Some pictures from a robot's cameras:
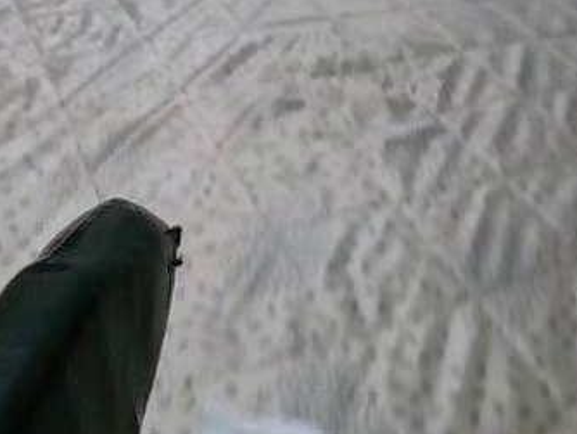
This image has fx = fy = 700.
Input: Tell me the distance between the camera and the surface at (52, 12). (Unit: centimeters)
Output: Approximately 71 cm.
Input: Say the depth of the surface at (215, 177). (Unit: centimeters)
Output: That's 52 cm.
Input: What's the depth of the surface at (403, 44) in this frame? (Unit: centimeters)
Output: The depth is 70 cm.
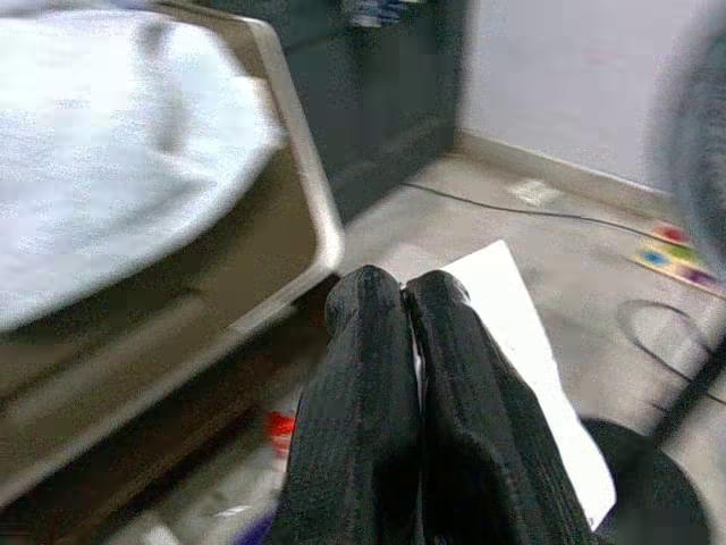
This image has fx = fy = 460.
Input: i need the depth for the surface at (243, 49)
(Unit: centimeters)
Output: Depth: 31 cm.
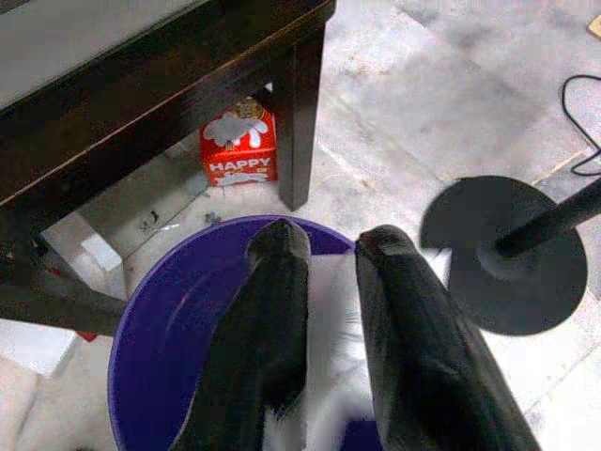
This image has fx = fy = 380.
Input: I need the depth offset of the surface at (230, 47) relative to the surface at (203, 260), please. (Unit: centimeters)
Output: Looks like -15 cm.
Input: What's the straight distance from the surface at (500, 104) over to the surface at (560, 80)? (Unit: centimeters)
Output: 16 cm or so.
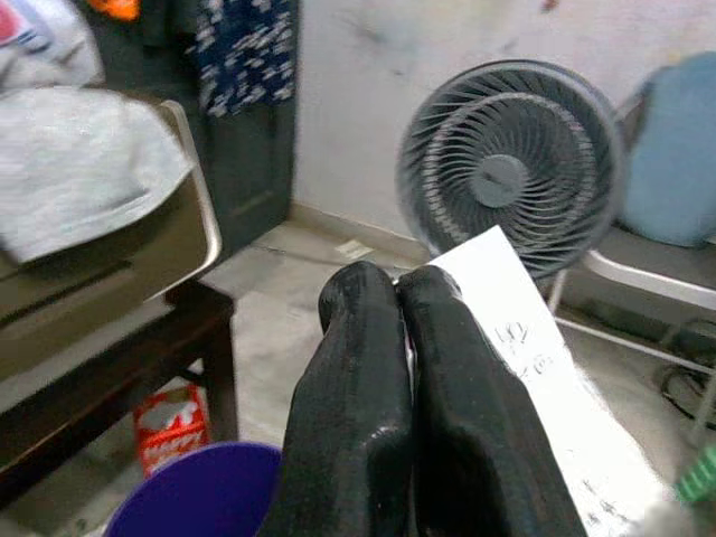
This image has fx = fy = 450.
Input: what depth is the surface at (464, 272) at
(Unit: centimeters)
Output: Maybe 11 cm.
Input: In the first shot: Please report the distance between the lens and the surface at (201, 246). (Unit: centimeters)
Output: The camera is 47 cm from the surface at (201, 246).
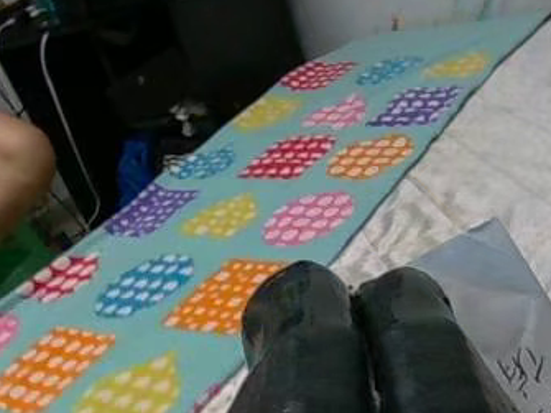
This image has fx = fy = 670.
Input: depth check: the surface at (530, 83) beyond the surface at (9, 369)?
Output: yes
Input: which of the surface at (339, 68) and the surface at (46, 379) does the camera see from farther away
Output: That would be the surface at (339, 68).
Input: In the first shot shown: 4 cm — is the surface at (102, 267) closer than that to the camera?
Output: no
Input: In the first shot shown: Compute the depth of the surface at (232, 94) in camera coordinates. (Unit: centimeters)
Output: Close to 61 cm.
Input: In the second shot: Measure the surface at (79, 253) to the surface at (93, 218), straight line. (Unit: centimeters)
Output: Best guess: 2 cm.
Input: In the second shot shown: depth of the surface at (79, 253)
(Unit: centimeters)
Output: About 24 cm from the camera.
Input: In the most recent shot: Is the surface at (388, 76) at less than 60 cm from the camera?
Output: no
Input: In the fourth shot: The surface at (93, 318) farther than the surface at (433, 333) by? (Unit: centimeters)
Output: About 36 cm further away.
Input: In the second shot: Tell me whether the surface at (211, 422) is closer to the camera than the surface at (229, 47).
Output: no
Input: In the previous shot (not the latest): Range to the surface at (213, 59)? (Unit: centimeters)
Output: About 102 cm from the camera.
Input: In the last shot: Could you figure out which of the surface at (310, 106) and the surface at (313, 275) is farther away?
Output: The surface at (310, 106), by depth.
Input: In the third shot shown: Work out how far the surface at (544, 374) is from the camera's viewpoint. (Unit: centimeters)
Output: Approximately 63 cm.
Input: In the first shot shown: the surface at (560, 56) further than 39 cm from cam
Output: yes
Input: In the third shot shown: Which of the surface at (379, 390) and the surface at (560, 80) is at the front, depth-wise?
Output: The nearer one is the surface at (379, 390).
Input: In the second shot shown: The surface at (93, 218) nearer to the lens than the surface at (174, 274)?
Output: yes
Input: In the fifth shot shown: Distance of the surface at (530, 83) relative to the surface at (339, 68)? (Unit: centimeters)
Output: My estimate is 45 cm.
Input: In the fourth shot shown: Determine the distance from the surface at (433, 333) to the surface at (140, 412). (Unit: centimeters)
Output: Looks like 91 cm.
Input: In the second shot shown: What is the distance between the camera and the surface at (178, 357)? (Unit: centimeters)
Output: 33 cm from the camera.
